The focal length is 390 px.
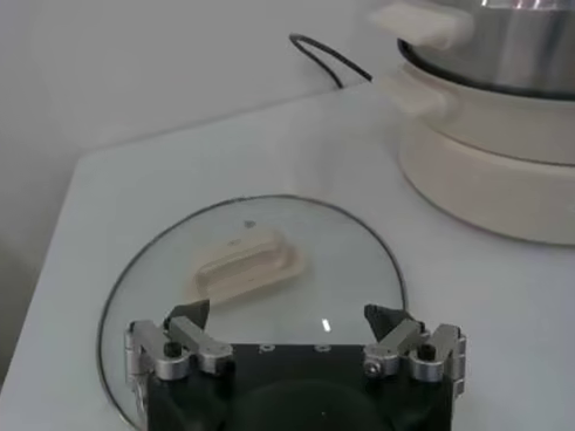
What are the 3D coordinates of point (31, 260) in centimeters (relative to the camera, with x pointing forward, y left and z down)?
(68.6, 47.7, 8.3)

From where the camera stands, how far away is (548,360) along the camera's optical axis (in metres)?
0.279

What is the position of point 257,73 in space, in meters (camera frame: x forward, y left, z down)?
(0.621, 0.050, -0.228)

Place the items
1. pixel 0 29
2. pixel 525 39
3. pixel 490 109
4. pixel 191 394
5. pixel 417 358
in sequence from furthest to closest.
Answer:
pixel 0 29 → pixel 490 109 → pixel 525 39 → pixel 417 358 → pixel 191 394

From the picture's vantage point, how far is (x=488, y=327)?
0.304 metres

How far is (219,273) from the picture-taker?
331mm

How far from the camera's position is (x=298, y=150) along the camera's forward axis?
0.538 metres

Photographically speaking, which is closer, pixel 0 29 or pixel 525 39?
pixel 525 39

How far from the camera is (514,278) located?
334mm

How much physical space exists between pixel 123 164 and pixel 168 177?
0.099 metres

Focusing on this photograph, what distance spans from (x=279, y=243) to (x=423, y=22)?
0.204m

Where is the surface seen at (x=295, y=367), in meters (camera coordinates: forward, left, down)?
(0.148, -0.003, 0.058)

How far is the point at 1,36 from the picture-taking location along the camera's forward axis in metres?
0.493

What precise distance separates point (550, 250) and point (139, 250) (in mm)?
406

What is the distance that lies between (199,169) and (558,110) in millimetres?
402

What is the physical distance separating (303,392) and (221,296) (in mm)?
210

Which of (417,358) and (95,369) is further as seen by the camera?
(95,369)

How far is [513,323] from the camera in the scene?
303mm

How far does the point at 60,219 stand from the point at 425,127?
457mm

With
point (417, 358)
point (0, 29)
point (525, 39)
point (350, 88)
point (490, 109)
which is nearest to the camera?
point (417, 358)

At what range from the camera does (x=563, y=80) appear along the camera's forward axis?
0.264 meters

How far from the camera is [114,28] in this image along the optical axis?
527mm

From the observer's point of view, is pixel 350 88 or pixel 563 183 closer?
pixel 563 183
